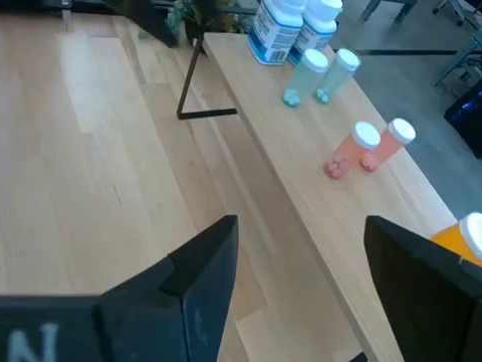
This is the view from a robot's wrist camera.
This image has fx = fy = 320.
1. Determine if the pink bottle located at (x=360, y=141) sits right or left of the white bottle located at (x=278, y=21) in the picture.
Right.
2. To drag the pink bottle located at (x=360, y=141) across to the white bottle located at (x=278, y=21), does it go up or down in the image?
Up.
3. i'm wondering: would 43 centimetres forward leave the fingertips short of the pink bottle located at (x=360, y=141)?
No.
